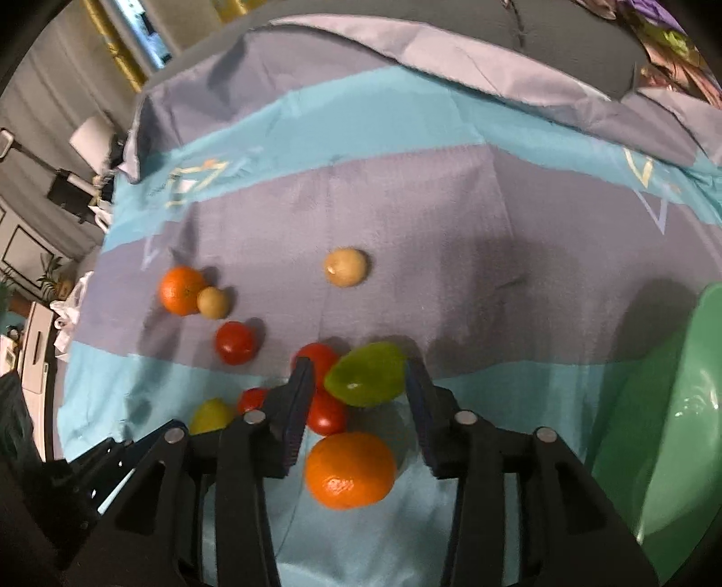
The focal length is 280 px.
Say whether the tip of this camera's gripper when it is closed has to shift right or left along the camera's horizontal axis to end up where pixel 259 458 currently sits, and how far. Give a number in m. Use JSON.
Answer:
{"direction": "left", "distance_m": 0.032}

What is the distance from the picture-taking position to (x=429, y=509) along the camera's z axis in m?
0.106

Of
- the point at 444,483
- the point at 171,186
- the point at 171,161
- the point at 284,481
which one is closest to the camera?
the point at 444,483

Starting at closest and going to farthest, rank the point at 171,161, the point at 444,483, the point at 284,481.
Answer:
the point at 444,483
the point at 284,481
the point at 171,161

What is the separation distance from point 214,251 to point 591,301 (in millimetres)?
307

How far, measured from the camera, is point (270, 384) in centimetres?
17.4

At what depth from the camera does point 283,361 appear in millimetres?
178

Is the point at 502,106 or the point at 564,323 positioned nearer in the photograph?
the point at 564,323

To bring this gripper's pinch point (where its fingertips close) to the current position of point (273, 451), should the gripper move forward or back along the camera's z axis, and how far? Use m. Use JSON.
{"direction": "back", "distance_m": 0.059}

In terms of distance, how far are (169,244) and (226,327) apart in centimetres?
13.3

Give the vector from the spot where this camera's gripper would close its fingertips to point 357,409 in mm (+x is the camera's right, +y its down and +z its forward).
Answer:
(-4, 30, 23)

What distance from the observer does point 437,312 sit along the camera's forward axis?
0.156 m

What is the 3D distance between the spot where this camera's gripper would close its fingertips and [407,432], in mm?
47

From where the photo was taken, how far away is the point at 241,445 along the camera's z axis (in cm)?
6.5

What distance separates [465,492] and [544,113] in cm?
34.3

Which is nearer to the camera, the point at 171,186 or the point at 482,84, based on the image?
the point at 482,84

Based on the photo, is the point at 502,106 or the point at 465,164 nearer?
the point at 465,164

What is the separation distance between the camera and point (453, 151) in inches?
7.03

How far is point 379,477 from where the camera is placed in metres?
0.102

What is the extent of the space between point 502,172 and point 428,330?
0.397 feet

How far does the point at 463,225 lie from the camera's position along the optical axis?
0.162 metres

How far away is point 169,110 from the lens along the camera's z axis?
335 mm

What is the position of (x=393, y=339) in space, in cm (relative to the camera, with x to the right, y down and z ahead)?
(1.9, 2.6, 16.5)

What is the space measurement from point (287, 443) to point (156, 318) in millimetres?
206

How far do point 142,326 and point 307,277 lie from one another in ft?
0.529

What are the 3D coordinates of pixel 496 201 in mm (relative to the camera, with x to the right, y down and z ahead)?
(83, -59, 152)

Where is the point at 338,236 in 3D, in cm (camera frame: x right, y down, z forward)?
(-1.8, -4.4, 20.1)
